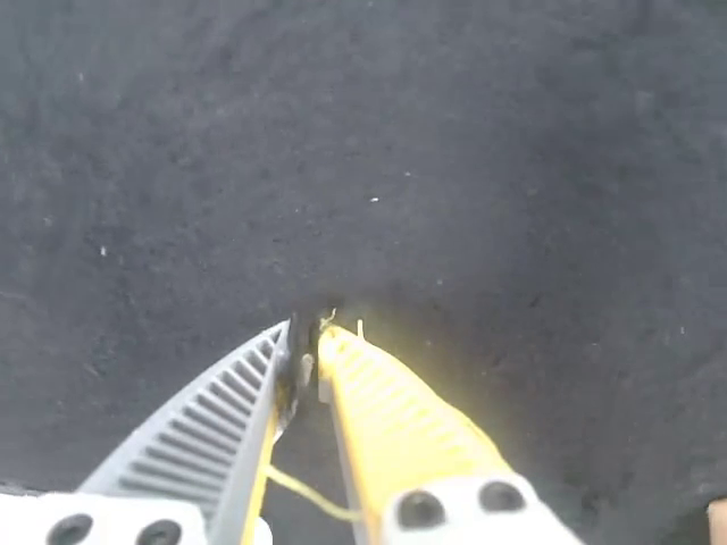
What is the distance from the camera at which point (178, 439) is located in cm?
9.2

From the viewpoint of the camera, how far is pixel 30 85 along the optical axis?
12.6 centimetres

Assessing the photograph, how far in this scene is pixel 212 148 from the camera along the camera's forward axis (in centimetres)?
13.3

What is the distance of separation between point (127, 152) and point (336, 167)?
54mm

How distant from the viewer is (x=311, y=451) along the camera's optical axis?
7.08 inches

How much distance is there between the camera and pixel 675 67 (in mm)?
123

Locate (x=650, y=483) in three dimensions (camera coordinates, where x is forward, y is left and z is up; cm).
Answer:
(18.7, -10.8, -7.8)

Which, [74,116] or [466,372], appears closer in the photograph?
[74,116]

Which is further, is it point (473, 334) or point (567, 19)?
point (473, 334)

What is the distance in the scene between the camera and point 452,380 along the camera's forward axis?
0.546 feet

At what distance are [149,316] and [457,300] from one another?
0.305ft

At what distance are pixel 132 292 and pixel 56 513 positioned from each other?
9.1 cm

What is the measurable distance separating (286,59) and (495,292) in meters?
0.09

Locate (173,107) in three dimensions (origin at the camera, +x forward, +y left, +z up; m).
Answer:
(0.128, 0.044, 0.039)

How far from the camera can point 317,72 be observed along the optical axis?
0.12 meters

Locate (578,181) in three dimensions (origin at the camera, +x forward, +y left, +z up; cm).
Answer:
(13.6, -6.0, 2.2)

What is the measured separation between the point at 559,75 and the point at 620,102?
0.02 metres

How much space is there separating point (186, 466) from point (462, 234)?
91 mm

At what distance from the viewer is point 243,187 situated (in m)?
0.14

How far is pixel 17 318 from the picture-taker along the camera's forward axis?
158 mm
